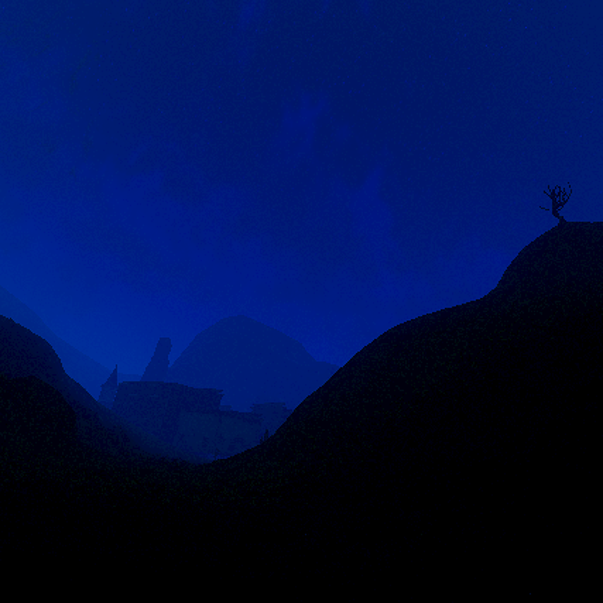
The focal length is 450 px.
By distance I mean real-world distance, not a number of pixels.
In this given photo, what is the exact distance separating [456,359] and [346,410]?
20.7ft

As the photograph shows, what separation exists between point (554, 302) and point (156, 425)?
2876 inches

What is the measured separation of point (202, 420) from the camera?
7608cm

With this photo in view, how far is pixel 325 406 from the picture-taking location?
2377cm

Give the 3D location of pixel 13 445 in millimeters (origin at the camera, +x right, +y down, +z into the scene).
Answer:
(-10501, 5268, 17177)

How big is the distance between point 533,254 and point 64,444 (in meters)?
31.6

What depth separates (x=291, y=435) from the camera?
75.0ft

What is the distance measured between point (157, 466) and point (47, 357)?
970 inches

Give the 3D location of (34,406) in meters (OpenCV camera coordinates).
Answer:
(-13.08, 5.14, 23.04)

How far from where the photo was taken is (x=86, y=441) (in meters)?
30.7

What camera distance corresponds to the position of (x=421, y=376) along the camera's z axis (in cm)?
1912

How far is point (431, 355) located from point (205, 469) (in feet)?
39.9

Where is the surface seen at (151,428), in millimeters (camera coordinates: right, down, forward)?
(-25649, 21910, 79617)

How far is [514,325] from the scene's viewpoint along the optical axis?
58.6ft

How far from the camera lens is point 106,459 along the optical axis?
23882 millimetres

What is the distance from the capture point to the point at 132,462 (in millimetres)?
26895

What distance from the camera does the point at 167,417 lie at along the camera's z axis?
261 ft

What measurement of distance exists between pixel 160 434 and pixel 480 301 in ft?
216
